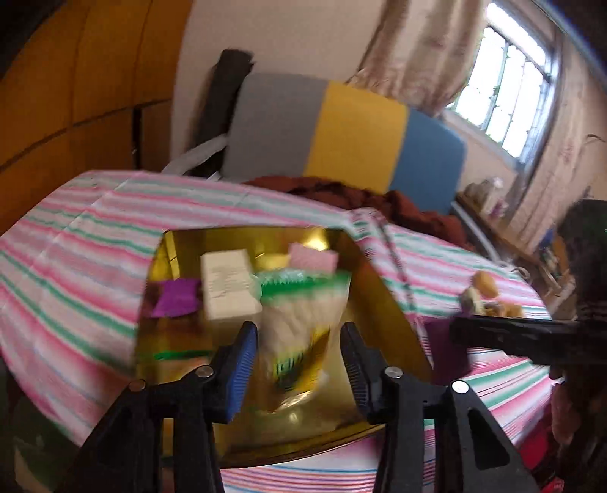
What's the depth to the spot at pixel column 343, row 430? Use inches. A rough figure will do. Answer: 7 in
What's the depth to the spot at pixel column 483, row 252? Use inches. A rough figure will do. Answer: 28 in
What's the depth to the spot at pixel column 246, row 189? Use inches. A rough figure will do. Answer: 20 in
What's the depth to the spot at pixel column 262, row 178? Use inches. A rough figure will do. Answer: 31 in
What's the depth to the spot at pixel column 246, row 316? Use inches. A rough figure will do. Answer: 8 in
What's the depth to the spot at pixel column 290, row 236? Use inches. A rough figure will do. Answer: 14 in
